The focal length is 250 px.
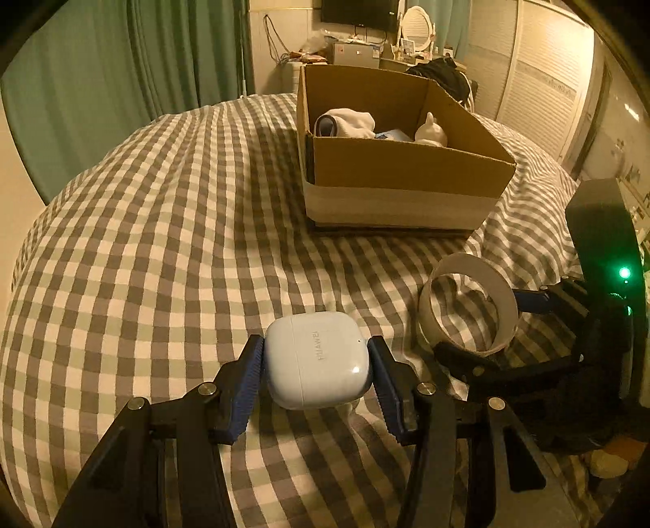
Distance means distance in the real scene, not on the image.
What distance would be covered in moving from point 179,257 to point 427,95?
352 millimetres

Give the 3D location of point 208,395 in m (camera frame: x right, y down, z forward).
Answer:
(-0.035, 0.039, 0.071)

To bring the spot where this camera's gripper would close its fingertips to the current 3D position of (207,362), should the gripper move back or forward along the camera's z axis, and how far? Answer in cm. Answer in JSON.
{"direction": "back", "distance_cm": 2.1}

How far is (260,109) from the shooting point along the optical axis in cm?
32.1

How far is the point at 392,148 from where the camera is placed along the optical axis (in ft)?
0.442

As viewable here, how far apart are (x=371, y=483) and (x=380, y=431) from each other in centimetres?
3.3

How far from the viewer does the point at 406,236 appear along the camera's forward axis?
0.715ft

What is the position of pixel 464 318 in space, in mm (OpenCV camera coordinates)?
(122, 32, 176)

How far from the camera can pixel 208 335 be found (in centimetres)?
11.8

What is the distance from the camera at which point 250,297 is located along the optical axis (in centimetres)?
15.0

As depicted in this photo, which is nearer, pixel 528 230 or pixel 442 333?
pixel 442 333

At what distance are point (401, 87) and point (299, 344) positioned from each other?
0.337 meters

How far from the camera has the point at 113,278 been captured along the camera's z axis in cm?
10.3

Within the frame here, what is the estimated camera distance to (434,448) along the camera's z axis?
4.9cm

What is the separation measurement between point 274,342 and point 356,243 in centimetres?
13.0

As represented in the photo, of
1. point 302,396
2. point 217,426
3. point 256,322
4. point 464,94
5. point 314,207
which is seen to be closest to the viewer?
point 217,426

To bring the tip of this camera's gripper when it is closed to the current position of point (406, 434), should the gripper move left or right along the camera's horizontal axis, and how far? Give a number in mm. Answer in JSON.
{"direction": "right", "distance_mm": 28}

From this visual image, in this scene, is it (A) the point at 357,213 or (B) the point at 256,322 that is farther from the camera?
(A) the point at 357,213

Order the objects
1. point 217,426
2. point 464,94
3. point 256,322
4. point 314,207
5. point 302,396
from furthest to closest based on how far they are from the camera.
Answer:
point 464,94, point 314,207, point 256,322, point 302,396, point 217,426

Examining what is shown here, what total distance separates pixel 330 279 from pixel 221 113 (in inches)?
13.40

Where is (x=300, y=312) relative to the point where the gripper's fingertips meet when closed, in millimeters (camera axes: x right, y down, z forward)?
(-9, -13, 28)

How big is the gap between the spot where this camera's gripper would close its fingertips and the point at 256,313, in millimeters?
40

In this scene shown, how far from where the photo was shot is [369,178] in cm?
15.7

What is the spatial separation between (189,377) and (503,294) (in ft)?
0.716

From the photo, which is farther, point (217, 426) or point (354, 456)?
point (354, 456)

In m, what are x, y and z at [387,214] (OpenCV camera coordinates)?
(0.057, -0.051, 0.189)

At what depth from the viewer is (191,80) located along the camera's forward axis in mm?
1295
